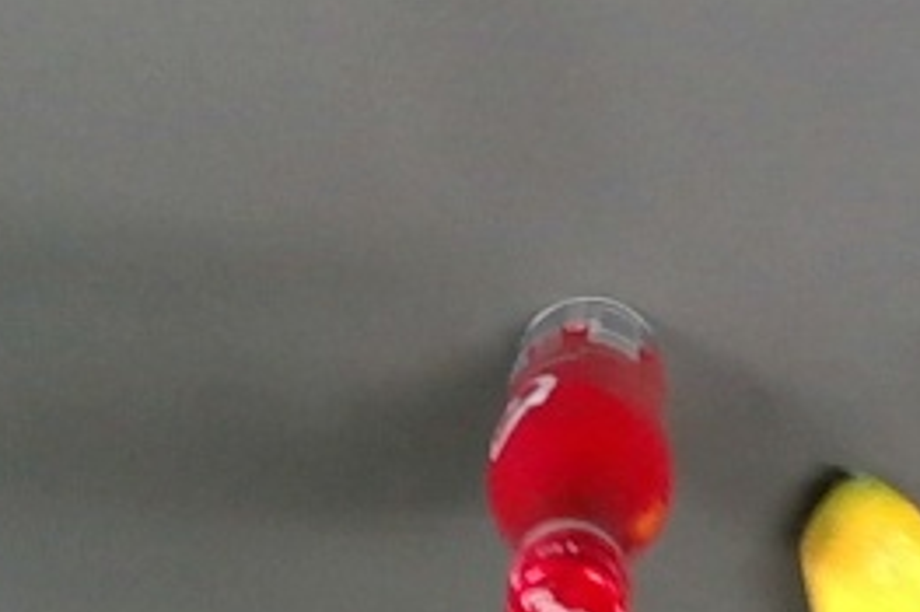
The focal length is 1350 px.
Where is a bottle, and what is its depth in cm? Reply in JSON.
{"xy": [582, 456], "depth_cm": 35.5}
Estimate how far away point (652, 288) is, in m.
0.479
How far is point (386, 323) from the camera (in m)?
0.482
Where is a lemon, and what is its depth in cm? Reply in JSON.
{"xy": [869, 554], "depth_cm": 45.5}
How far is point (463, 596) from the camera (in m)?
0.501
